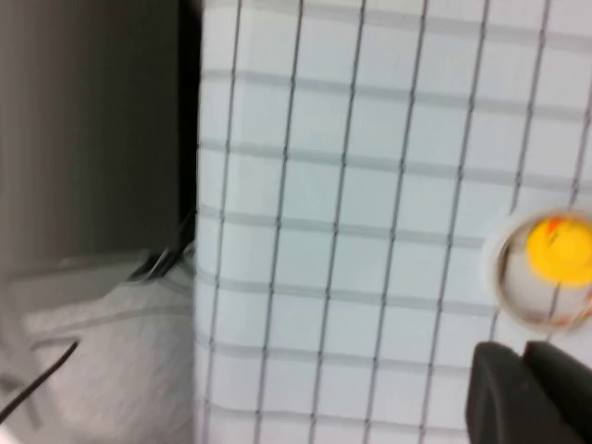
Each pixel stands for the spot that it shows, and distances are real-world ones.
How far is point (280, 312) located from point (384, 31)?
20.4 cm

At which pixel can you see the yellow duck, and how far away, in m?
(555,249), 0.361 m

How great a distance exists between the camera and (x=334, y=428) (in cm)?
41.6

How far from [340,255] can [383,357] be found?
82 mm

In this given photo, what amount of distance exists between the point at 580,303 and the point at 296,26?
0.899ft

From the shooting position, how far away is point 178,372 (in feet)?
3.810

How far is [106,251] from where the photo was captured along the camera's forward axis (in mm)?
700

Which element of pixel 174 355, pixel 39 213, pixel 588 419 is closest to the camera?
pixel 588 419

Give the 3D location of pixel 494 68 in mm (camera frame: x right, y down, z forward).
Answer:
(138, -108, 378)

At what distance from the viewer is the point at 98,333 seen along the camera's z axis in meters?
1.140

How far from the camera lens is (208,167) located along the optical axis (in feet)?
1.269

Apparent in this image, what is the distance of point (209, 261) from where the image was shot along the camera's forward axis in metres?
0.394

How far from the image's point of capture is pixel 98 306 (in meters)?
1.129

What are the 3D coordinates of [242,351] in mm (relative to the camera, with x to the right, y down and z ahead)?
(-33, 88, 405)

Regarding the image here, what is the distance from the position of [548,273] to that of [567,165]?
3.02 inches

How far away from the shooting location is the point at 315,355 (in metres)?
0.406

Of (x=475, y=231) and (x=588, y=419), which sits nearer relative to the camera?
(x=588, y=419)

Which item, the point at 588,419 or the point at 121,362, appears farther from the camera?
the point at 121,362
